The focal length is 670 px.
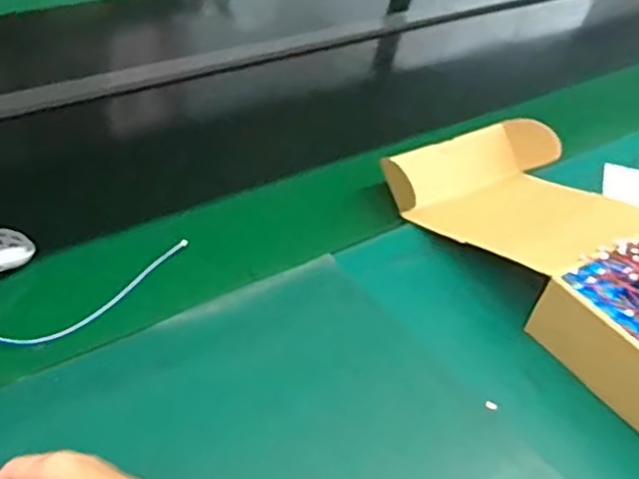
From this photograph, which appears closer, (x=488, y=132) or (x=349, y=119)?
(x=488, y=132)

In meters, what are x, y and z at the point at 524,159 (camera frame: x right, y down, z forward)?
(0.239, -0.097, 0.866)

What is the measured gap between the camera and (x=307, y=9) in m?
1.97

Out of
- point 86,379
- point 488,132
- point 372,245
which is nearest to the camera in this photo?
point 86,379

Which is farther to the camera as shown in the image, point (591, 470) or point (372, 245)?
point (372, 245)

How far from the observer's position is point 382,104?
6.420ft

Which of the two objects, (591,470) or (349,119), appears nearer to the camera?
(591,470)

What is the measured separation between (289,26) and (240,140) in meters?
0.40

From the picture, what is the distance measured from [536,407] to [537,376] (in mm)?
33

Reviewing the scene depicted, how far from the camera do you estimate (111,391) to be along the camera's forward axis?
539 mm

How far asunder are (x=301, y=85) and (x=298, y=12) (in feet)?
0.92

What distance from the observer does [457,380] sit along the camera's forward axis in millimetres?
617

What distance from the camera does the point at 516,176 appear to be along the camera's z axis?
869 mm

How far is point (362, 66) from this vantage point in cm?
187.4

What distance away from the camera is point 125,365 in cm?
55.3

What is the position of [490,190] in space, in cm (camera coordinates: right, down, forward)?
(19.5, -5.8, 84.1)

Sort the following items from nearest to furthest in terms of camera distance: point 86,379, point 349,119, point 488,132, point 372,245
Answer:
point 86,379 → point 372,245 → point 488,132 → point 349,119

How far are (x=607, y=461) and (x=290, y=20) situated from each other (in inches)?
65.66

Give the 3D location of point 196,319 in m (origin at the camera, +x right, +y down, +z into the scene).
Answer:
(-0.112, 0.072, 0.590)

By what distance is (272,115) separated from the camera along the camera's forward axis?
186.4 centimetres

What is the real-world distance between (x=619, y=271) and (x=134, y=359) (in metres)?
0.43

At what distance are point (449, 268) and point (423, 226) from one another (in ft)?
0.22

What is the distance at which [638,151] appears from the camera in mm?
981
